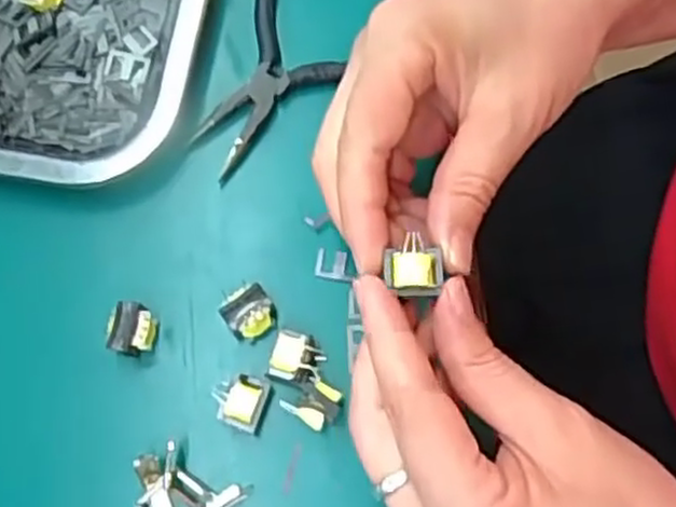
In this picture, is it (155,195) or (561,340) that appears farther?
(561,340)

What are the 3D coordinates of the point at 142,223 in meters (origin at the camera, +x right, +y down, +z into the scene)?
(-0.083, -0.013, 0.326)

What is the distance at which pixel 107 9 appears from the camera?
346 mm

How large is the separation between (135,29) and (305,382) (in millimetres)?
175

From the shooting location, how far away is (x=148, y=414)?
31.2 cm

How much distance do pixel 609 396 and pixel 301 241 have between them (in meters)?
0.180

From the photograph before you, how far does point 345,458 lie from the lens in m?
0.300

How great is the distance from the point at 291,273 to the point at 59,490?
0.408 ft

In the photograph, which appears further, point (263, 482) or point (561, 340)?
point (561, 340)

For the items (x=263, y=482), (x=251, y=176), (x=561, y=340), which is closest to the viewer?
(x=263, y=482)

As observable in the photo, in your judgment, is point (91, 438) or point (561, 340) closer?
point (91, 438)

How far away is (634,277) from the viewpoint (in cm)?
42.4

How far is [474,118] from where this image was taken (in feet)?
0.864

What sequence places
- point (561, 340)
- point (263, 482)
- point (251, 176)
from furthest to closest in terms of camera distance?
point (561, 340) → point (251, 176) → point (263, 482)

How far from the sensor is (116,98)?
339 mm

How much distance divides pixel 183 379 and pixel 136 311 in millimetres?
33

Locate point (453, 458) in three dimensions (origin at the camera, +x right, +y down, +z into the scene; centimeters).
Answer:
(3.2, 5.8, 23.1)

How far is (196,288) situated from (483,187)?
124 millimetres

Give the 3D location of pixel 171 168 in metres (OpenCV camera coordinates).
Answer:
(-0.072, -0.036, 0.332)

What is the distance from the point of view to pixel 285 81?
0.337m

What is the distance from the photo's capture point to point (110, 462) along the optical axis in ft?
1.014

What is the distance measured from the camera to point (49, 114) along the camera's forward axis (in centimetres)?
33.2

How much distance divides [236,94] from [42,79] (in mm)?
87
